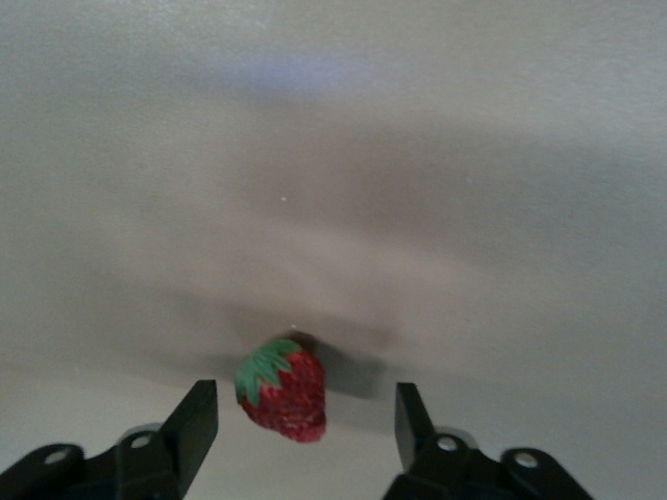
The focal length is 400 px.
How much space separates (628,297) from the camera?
144 millimetres

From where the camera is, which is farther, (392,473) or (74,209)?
(392,473)

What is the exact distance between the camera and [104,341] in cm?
16.8

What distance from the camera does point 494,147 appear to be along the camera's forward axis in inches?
5.01

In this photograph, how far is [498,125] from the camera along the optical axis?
0.125m

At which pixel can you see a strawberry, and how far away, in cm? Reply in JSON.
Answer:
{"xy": [283, 389], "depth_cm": 14.2}

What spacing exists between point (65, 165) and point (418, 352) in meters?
0.146

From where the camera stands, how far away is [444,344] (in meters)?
0.157

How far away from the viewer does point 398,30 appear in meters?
0.117

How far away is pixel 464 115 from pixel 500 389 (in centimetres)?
10.9

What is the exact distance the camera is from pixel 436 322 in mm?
153

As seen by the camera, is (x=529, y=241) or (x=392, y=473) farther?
(x=392, y=473)

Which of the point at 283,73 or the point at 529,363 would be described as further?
the point at 529,363

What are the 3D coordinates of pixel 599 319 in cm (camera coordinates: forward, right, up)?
(14.8, 9.8, -2.5)

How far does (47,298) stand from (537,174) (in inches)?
7.46

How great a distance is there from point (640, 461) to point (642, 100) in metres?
0.152

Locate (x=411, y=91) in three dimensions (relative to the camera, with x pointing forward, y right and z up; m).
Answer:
(0.122, 0.023, 0.049)

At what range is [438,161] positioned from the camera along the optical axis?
0.130 m
